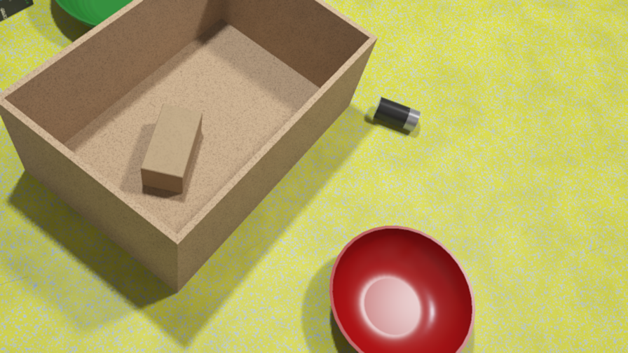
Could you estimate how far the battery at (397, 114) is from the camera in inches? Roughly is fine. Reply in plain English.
Around 27 inches.

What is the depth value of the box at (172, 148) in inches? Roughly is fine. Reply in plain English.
Roughly 23 inches from the viewpoint.

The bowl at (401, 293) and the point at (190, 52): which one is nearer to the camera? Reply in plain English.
The closer one is the bowl at (401, 293).

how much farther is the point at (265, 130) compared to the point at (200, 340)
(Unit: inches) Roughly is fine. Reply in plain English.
Estimated 5 inches.

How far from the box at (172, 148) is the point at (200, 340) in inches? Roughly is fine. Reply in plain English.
Looks like 7 inches.

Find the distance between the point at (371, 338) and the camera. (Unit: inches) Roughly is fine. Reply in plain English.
It's roughly 22 inches from the lens.

